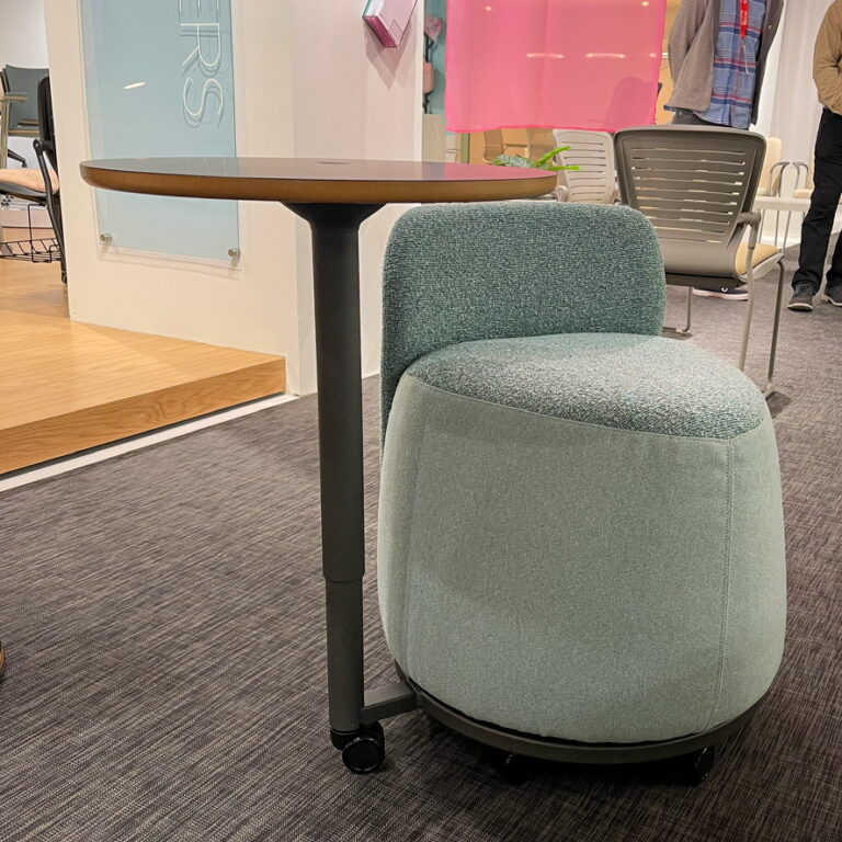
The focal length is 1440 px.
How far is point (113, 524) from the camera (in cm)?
260.8
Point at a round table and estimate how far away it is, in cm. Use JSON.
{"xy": [336, 351], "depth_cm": 174.2}
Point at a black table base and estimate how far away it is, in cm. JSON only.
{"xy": [350, 536], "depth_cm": 180.3}
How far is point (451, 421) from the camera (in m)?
1.753
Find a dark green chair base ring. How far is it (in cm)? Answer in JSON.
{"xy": [569, 747], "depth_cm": 175.8}
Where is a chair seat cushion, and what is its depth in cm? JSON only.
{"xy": [602, 383], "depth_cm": 171.1}
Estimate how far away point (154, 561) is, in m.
2.443
